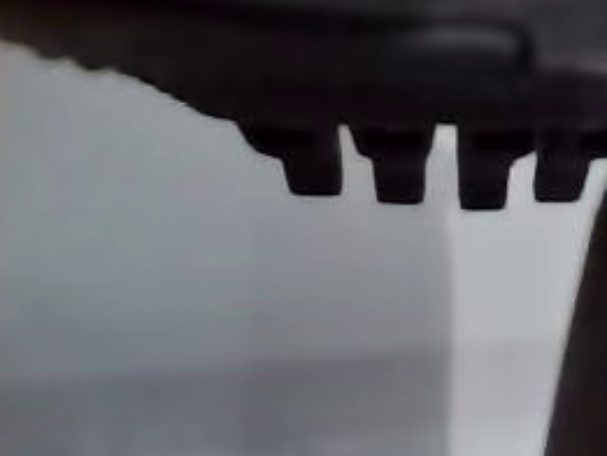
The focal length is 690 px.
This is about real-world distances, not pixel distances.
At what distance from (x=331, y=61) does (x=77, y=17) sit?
0.017 meters

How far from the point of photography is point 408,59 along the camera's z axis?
0.047 meters

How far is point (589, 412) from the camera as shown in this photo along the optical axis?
50 mm

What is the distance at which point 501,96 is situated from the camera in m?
0.048

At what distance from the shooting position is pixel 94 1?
50 millimetres

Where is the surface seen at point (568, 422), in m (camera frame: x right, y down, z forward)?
(0.021, 0.016, 0.053)

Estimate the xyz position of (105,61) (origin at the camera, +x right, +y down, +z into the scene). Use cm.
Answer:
(-1.4, -1.2, 5.7)

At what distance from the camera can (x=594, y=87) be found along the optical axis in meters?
0.045

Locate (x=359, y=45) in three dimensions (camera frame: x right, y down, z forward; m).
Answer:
(0.004, -0.012, 0.047)

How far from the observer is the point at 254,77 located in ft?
0.176

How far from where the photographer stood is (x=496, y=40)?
44 millimetres

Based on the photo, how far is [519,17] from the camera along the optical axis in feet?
0.140

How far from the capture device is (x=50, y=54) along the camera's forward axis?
0.058m
